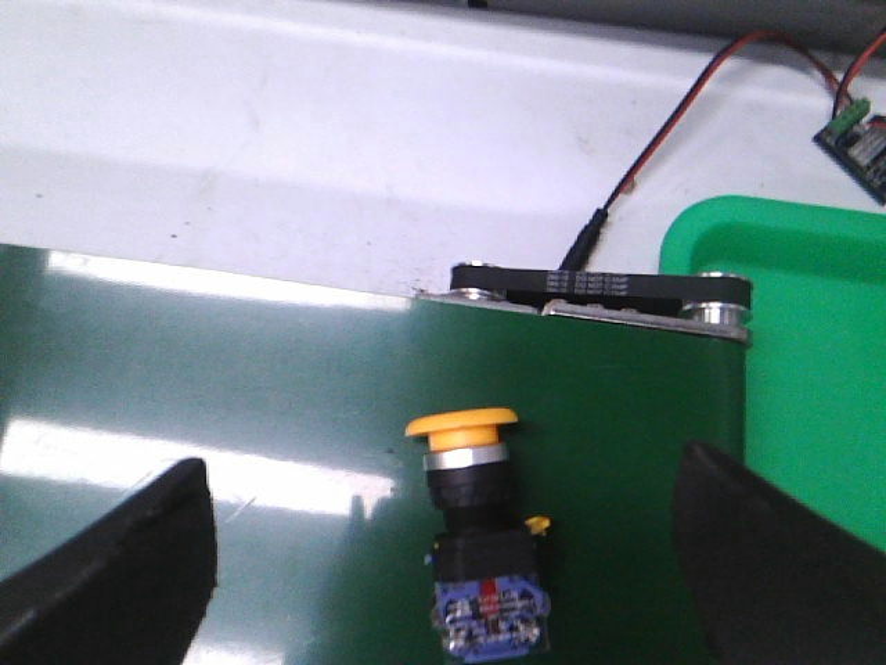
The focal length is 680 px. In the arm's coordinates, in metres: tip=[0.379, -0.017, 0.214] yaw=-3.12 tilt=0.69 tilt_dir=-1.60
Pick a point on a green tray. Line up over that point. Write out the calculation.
Green tray: pixel (813, 259)
Going straight down, the gripper lands at: (442, 525)
Gap right in the image ≈ 0.180 m
Gap up in the image ≈ 0.118 m
Image right, in the arm's axes = (cos(yaw), sin(yaw)) = (cos(-3.12), sin(-3.12)) = (-1.000, -0.022)
Image up, in the arm's axes = (-sin(yaw), cos(yaw)) = (0.022, -1.000)
Move = gap right × image right + gap up × image up = 0.180 × (-1.000, -0.022) + 0.118 × (0.022, -1.000) = (-0.177, -0.122) m
Goal = tip + move = (0.379, -0.017) + (-0.177, -0.122) = (0.202, -0.139) m
Distance to move = √((-0.177)² + (-0.122)²) = 0.215 m
Lined up before the move (within 0.02 m)? 0.215 ≥ 0.02, so no
